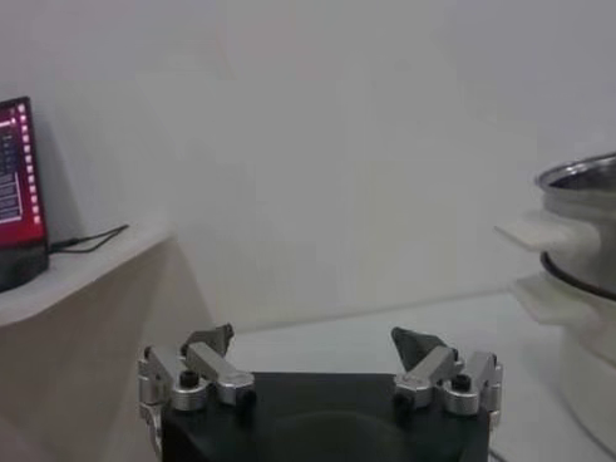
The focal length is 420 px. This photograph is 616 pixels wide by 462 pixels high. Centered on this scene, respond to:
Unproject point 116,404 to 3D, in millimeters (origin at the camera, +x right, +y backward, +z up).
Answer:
(-357, -750, -323)

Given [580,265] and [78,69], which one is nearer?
[580,265]

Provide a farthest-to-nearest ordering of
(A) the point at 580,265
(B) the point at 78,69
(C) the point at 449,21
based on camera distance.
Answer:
(B) the point at 78,69
(C) the point at 449,21
(A) the point at 580,265

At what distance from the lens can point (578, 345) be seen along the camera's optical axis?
312 millimetres

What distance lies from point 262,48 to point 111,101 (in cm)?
26.3

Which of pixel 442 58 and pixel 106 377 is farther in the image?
pixel 106 377

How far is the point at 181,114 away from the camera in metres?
0.649

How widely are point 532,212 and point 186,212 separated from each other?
1.671 ft

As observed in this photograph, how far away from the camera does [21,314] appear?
0.369 metres

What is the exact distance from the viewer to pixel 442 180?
24.29 inches

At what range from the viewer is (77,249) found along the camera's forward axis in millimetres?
622

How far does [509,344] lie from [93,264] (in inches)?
19.50

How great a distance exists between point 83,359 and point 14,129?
0.419 m

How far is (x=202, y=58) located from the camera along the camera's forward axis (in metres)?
0.631

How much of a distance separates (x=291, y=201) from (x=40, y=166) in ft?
1.465

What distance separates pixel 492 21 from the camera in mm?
578

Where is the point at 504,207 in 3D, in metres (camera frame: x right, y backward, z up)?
(0.289, -0.614, 0.034)

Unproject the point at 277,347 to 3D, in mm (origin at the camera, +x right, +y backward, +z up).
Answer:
(-42, -573, -162)

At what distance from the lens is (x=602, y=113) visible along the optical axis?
58.6 centimetres

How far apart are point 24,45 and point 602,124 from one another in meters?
0.897

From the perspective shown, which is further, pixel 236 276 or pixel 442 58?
pixel 236 276

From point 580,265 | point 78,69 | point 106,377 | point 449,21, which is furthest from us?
point 106,377

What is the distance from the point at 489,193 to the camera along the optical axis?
61.3 cm
